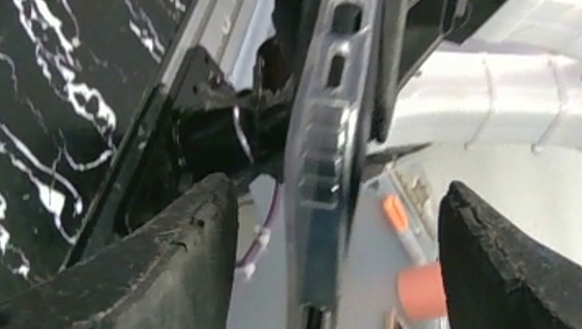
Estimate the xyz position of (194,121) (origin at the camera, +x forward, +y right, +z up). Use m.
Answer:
(0.505, -0.067, 0.031)

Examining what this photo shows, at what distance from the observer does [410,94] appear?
1.500 ft

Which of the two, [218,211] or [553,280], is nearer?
[553,280]

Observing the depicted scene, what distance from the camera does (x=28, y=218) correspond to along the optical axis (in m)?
0.39

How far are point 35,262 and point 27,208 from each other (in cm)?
2.9

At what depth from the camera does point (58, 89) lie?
0.44 m

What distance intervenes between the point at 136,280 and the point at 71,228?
342 mm

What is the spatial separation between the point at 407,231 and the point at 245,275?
39.8 centimetres

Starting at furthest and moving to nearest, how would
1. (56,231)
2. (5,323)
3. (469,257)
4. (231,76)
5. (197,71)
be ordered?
(231,76) > (197,71) > (56,231) > (469,257) > (5,323)

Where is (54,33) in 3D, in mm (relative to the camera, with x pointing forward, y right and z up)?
(447, -145, 82)

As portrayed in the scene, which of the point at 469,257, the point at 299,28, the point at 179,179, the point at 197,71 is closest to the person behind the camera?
the point at 469,257

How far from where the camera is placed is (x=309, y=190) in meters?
0.13

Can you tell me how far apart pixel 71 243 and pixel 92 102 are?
0.10 m

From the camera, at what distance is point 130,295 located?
0.283 feet

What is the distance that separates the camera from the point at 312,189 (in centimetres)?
12.9

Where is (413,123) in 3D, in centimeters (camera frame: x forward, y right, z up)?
(46.3, 8.2, 2.7)

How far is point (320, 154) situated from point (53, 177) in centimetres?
32.1

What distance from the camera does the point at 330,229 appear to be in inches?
5.23

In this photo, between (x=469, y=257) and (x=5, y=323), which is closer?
(x=5, y=323)

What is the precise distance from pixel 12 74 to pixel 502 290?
1.223ft

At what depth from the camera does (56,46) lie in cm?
44.5

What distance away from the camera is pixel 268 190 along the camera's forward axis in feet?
2.09

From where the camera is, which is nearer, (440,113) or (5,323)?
(5,323)
